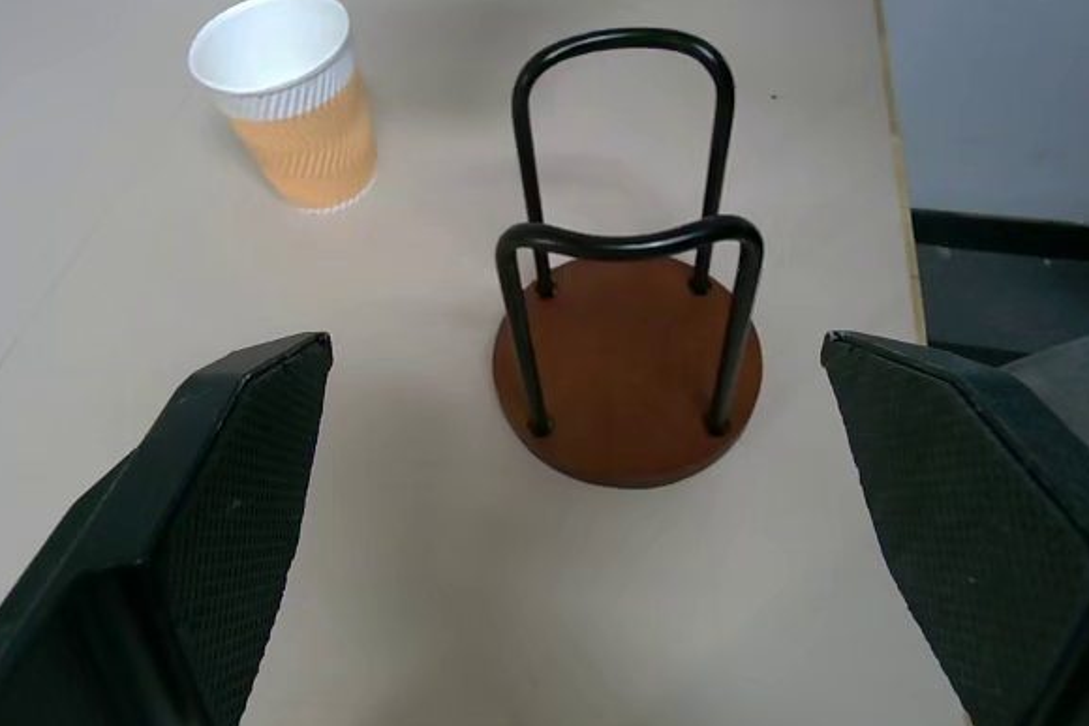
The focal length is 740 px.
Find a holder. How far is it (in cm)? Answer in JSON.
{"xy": [644, 349], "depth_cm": 28.6}
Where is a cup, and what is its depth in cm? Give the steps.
Position in the image: (275, 59)
Opposite edges: (229, 117), (363, 88)
Size in the image = √((363 - 229)² + (117 - 88)²) = 137 px
True size ≈ 5.9 cm
Distance = focal length × true size / size in the image = 740 × 5.9 / 137 = 31.9 cm
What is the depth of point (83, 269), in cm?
36.3
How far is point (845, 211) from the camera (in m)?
0.327
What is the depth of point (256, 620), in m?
0.076
